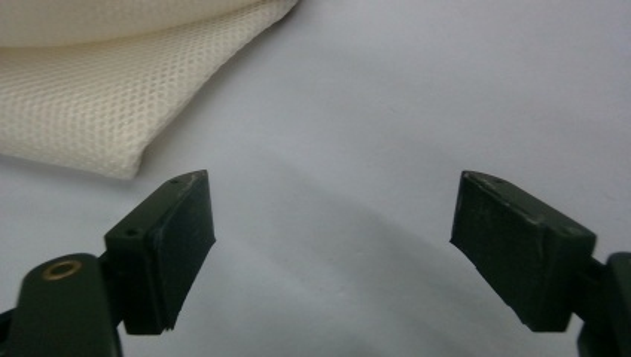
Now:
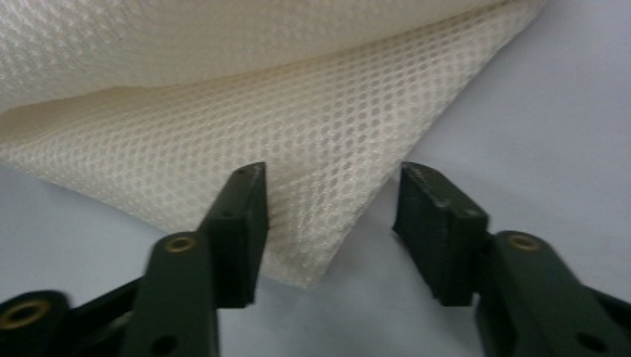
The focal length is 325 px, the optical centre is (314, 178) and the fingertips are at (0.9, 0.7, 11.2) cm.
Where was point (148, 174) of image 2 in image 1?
[12, 120]
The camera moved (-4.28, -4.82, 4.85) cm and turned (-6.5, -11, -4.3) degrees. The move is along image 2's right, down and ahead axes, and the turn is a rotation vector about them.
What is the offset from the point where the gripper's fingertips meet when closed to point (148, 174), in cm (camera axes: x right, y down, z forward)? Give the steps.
In image 1: (12, 120)
Lens distortion: small
Without the rotation = (12, 120) rotated by (6.5, 11, 4.3) degrees = (111, 74)
Parallax in y = 74 - 174 = -100 px
Pixels from centre = 74 - 178 = -104 px
Depth = (focal length * move down - pixels from centre * move ahead) / parallax = (325 * (-4.82) - (-104) * 4.85) / (-100) = (-1566.5 - (-504.4)) / (-100) = -1062.1 / (-100) = 10.6 cm
Right of the camera = (x - centre x) * depth / focal length = (148 - 314) * 10.6 / 325 = -5.4 cm
Down from the camera = (y - centre y) * depth / focal length = (174 - 178) * 10.6 / 325 = -0.1 cm
From the fingertips = (right, down, depth) - fingertips = (-5.4, -0.1, 10.6) - (0.9, 0.7, 11.2) = (-6.3, -0.8, -0.6) cm
Would the fingertips close on that exact spot? no
